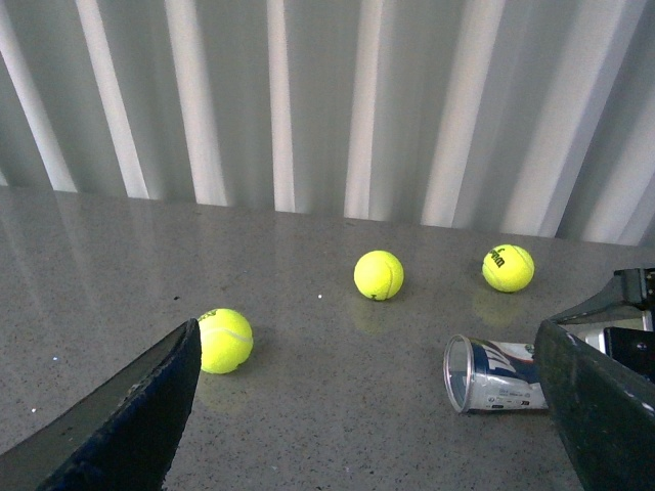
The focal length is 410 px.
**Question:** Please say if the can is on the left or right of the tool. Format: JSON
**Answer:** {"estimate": "right"}

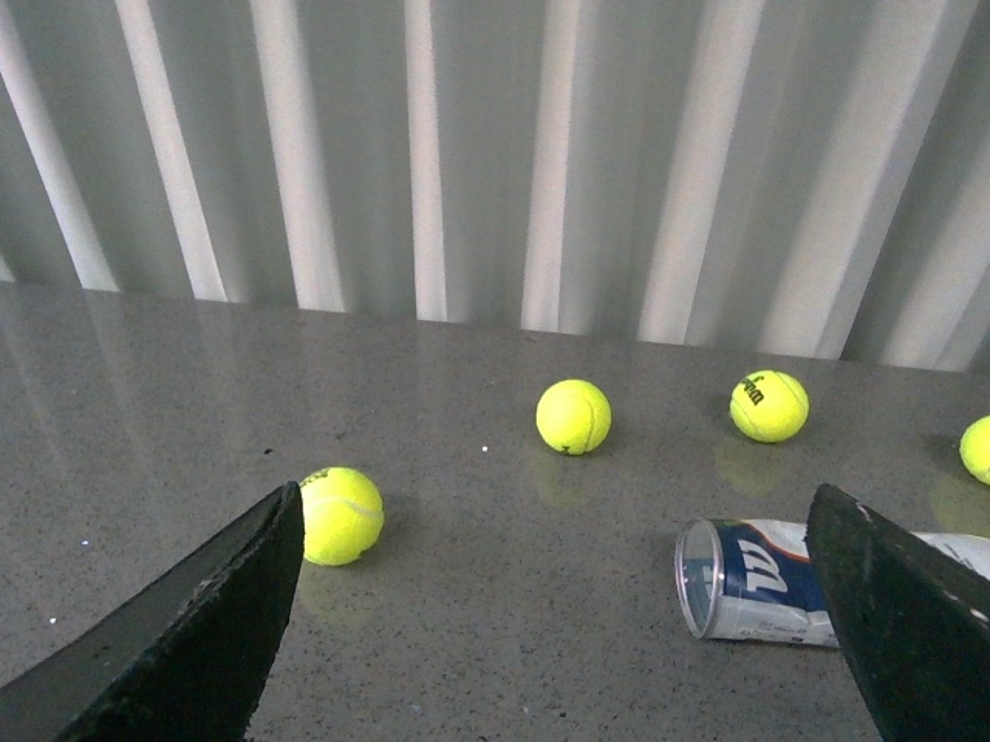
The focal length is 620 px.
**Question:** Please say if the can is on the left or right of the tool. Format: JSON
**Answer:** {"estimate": "right"}

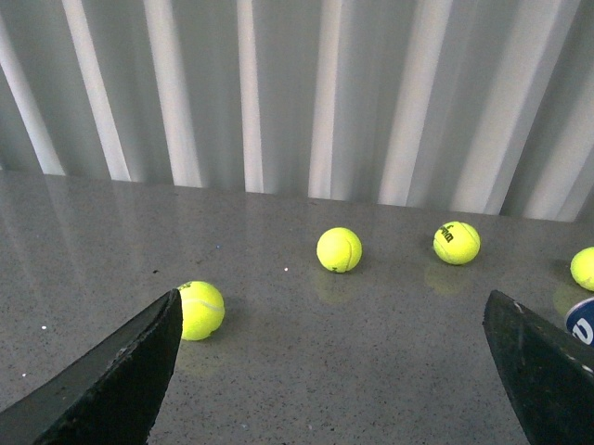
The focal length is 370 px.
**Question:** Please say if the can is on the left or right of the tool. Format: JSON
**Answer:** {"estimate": "right"}

